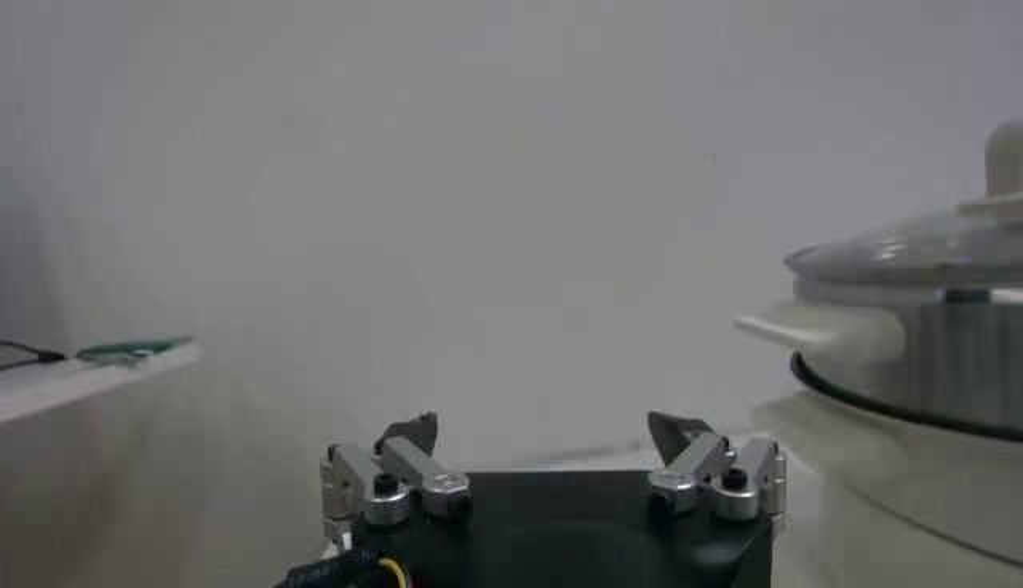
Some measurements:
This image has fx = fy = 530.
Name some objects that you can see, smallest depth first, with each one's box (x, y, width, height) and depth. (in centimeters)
1. white electric cooking pot: [737, 121, 286, 465], 23.4 cm
2. black cable: [790, 353, 233, 90], 33.1 cm
3. black cable: [0, 340, 67, 31], 56.7 cm

